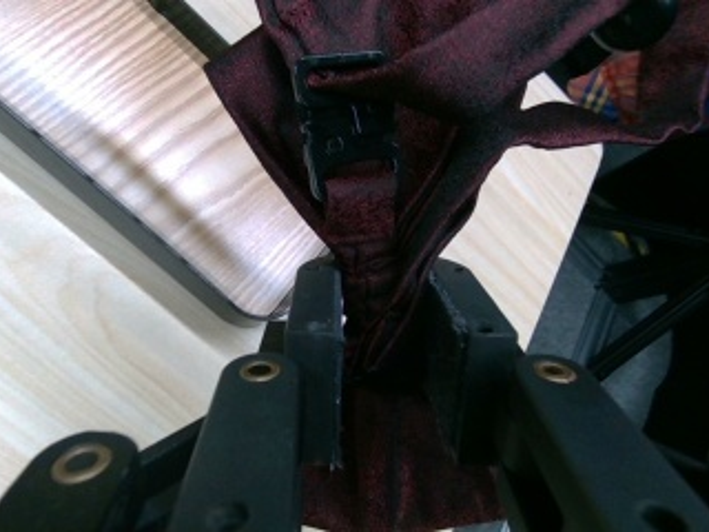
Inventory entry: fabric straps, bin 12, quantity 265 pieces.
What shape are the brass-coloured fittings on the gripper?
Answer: They are round, like small rings.
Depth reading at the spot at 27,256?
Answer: 19.5 centimeters
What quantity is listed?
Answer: The listed quantity is 265 pieces.
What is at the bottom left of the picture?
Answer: Part of a black gripper
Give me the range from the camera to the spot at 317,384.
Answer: 7.7 centimeters
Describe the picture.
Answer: A black gripper holds a dark red fabric item with a black buckle above a light wood-grain table, with a flat, shiny panel at the upper left.
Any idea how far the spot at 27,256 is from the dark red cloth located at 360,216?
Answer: 17.0 centimeters
